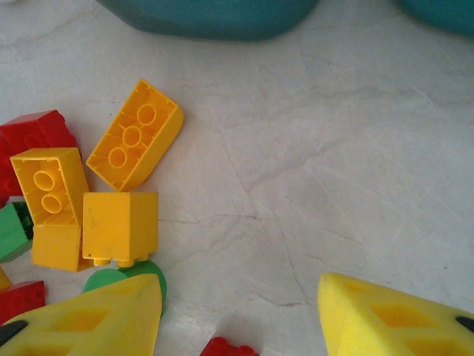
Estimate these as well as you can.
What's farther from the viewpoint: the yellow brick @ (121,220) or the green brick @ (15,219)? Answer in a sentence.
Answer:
As for the yellow brick @ (121,220) and the green brick @ (15,219), the farther away is the green brick.
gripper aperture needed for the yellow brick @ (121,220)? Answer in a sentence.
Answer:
In reality, the yellow brick @ (121,220) is 4.2 cm wide.
